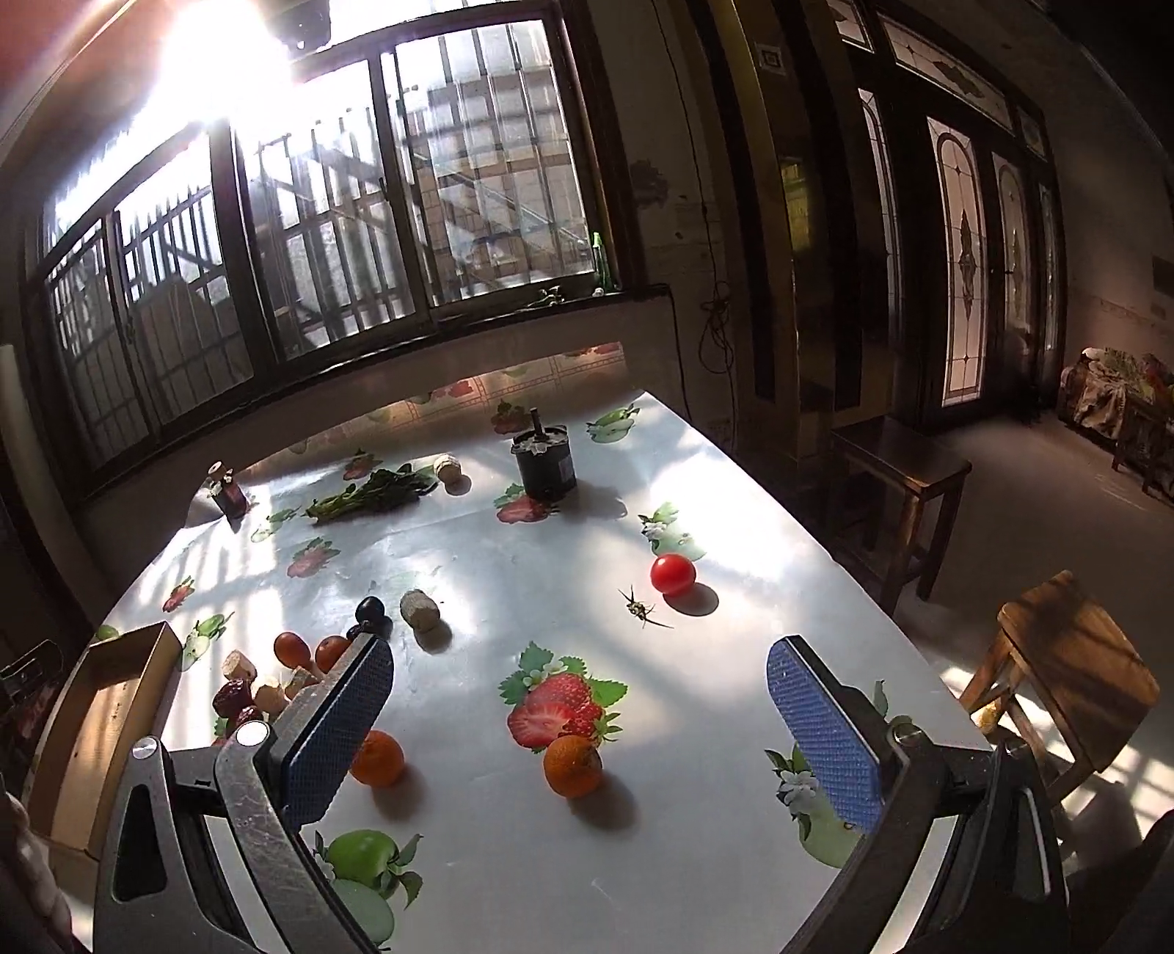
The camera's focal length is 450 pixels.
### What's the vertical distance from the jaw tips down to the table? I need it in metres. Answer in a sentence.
The drop is 0.130 meters.

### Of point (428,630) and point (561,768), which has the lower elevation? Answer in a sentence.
It's point (428,630).

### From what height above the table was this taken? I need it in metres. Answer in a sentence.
It's 0.227 meters up.

